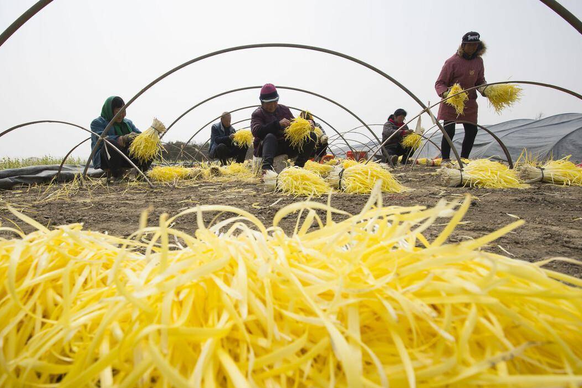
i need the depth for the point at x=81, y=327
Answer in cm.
94 cm
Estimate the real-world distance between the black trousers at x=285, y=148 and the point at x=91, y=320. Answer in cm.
311 cm
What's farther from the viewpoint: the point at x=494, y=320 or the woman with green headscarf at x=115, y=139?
the woman with green headscarf at x=115, y=139
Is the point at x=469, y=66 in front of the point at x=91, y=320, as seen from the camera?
no
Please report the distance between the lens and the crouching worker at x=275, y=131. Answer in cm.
374 cm
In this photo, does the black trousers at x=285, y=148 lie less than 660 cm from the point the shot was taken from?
yes
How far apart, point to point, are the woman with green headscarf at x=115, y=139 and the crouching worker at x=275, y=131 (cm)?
168 cm
